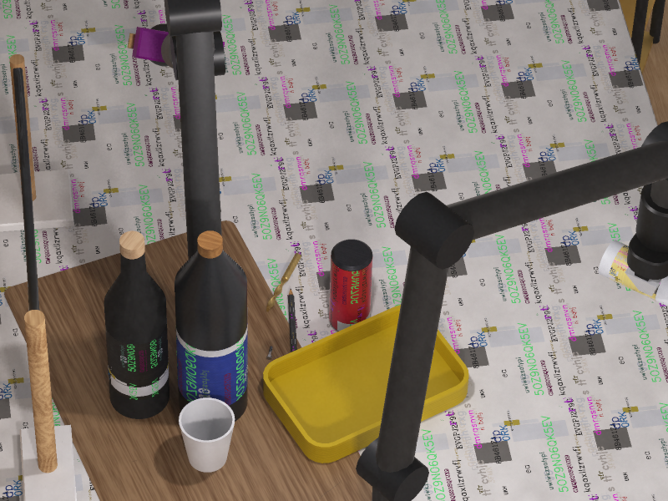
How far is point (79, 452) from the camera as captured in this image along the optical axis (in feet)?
12.046

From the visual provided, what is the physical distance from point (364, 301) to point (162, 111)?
18.86 inches

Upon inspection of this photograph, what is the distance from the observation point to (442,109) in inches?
160.21

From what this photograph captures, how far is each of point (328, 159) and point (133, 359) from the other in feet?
1.722

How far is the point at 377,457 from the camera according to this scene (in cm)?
340.9

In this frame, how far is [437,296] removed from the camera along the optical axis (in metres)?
3.205

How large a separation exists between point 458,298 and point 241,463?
389 mm

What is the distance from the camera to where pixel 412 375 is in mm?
3290

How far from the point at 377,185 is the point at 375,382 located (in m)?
0.340

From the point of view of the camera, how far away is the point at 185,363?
3.623m

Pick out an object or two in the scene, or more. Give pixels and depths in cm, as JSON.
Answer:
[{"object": "cup", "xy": [207, 432], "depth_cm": 367.3}, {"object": "can", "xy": [350, 283], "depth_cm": 372.4}]

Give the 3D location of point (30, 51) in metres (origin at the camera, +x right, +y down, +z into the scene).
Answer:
(-0.426, -0.280, 4.127)

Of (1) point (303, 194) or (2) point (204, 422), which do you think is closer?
(2) point (204, 422)

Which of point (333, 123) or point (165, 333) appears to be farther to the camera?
point (333, 123)

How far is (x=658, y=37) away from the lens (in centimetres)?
534.9

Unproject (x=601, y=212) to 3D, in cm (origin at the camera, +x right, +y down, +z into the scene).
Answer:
(36.0, -5.1, 395.1)

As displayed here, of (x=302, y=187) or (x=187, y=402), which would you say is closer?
(x=187, y=402)

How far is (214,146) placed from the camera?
11.636ft
